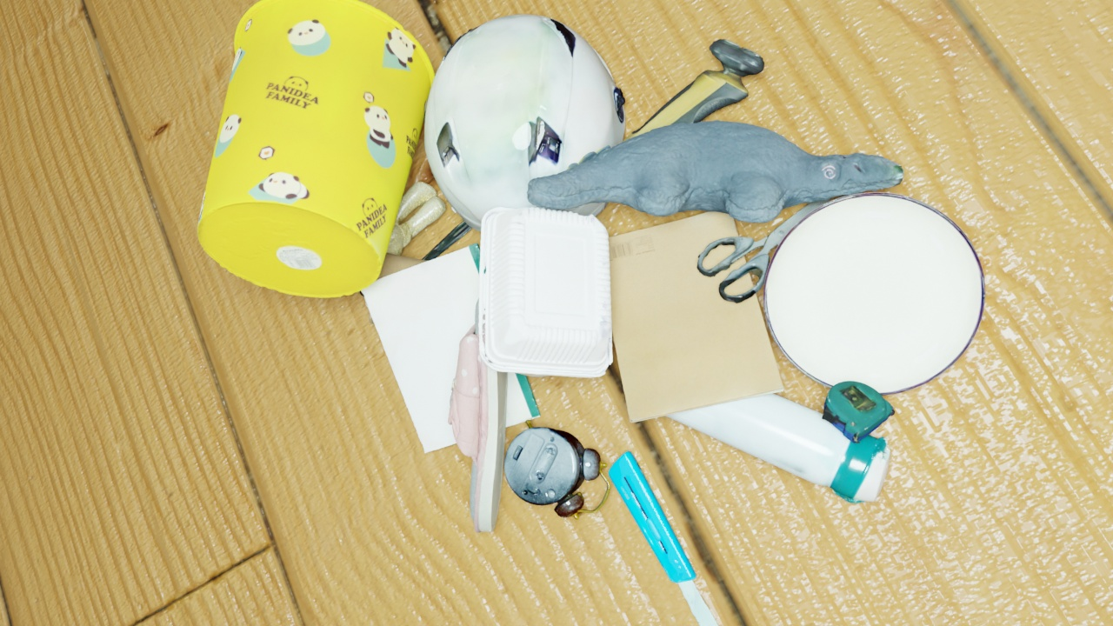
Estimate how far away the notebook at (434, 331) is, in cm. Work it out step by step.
Edge pixels: (446, 254), (510, 426)
Actual span ≈ 20.9 cm
Span in pixels = √((510 - 446)² + (426 - 254)²) = 184 px
Focal length ≈ 800 px
Depth = focal length × actual span / span in pixels = 800 × 20.9 / 184 = 90.9 cm
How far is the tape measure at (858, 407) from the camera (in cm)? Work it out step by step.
Edge pixels: (830, 388), (878, 426)
Actual span ≈ 5.7 cm
Span in pixels = √((878 - 830)² + (426 - 388)²) = 61 px
Depth = focal length × actual span / span in pixels = 800 × 5.7 / 61 = 74.8 cm
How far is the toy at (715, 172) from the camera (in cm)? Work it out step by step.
Edge pixels: (529, 198), (901, 170)
Actual span ≈ 37.4 cm
Span in pixels = √((901 - 529)² + (198 - 170)²) = 373 px
Depth = focal length × actual span / span in pixels = 800 × 37.4 / 373 = 80.2 cm
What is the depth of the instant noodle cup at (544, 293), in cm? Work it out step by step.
Edge pixels: (544, 209), (544, 376)
Actual span ≈ 16.4 cm
Span in pixels = 376 - 209 = 167 px
Depth = focal length × actual span / span in pixels = 800 × 16.4 / 167 = 78.6 cm
